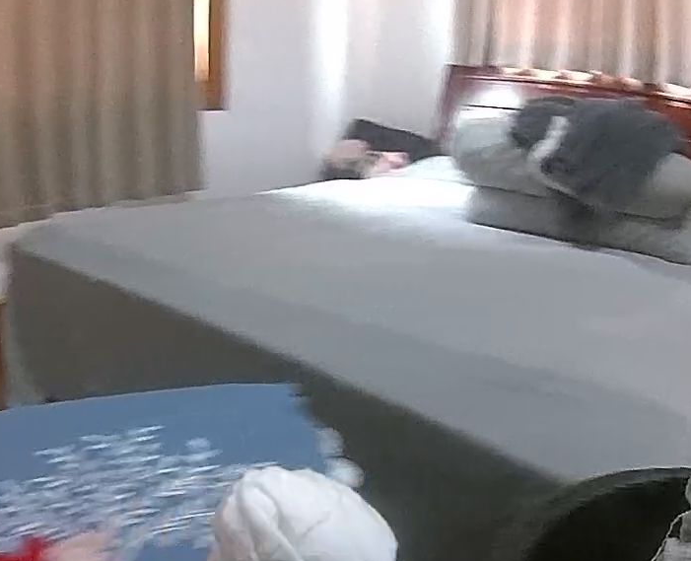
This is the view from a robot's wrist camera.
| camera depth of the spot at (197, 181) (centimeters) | 243.0 |
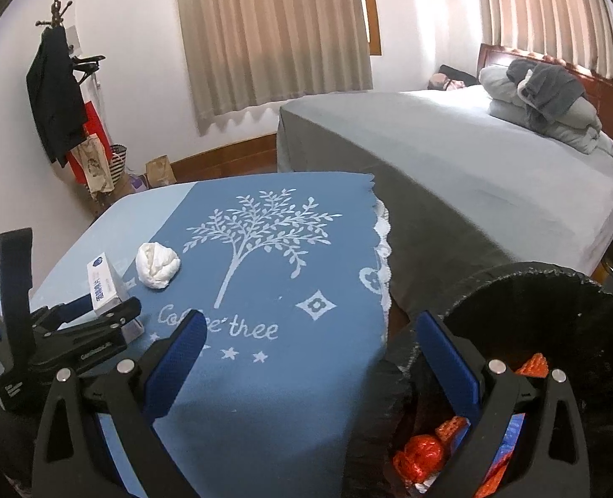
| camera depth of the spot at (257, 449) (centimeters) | 13.0 |
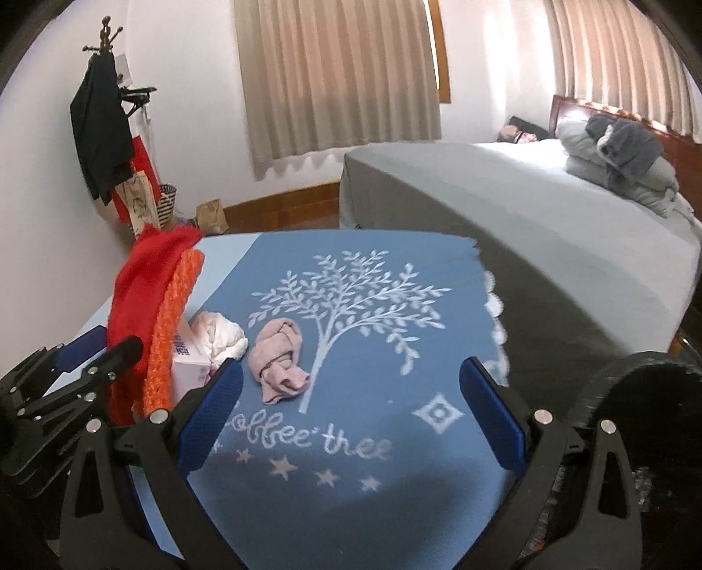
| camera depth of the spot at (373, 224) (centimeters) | 129.9 |
